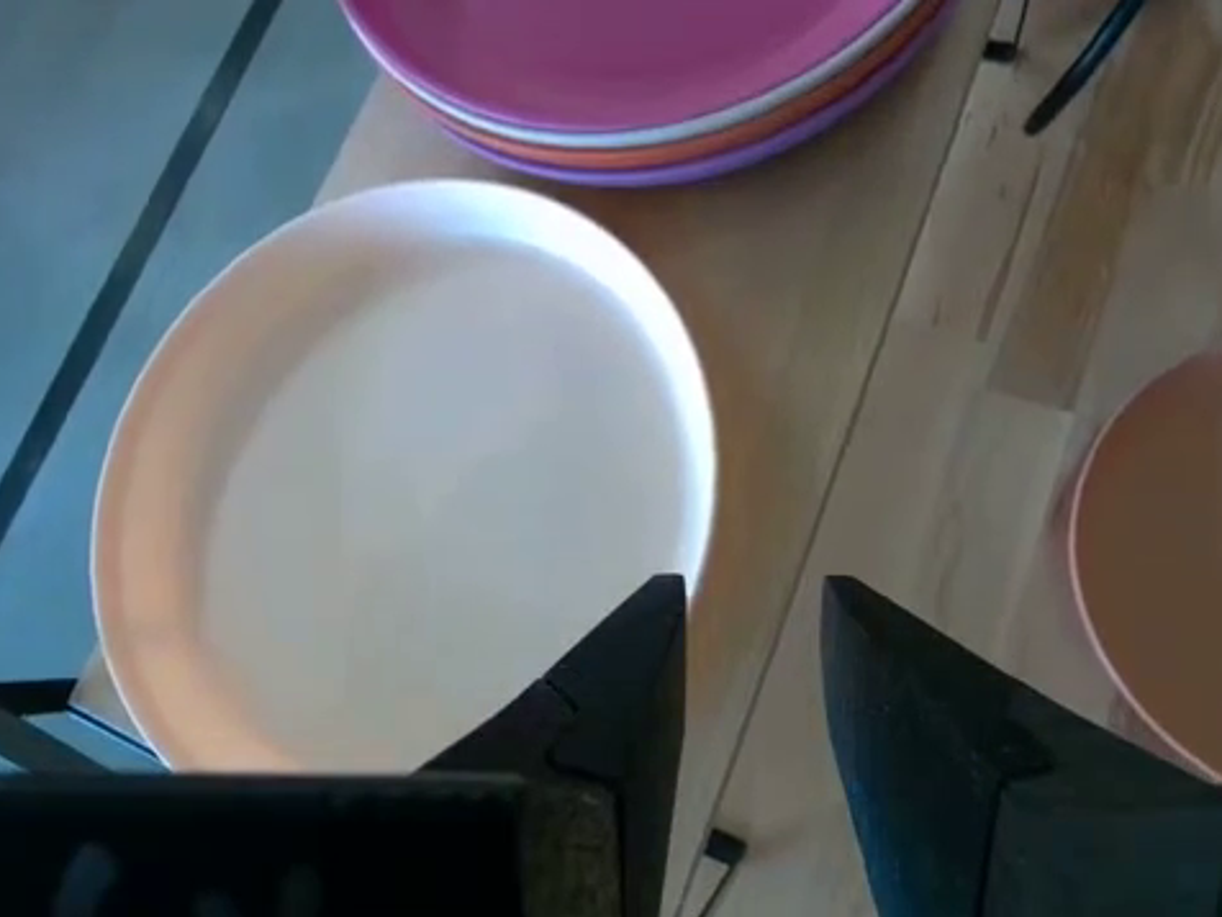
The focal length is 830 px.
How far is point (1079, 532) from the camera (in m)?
0.335
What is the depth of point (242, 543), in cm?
25.3
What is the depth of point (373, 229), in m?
0.262
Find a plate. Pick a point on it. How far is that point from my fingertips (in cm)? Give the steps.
Where the fingertips would meet: at (765, 614), depth ≈ 11.0 cm
Plate: at (412, 466), depth ≈ 24.8 cm
Forward = object depth - fingertip depth = 24.8 - 11.0 = 13.8 cm
Right of the fingertips ≈ -9.3 cm
Down from the fingertips ≈ -2.0 cm
Straight-line distance = √(forward² + right² + down²) = √(13.8² + (-9.3)² + (-2.0)²) = 16.8 cm
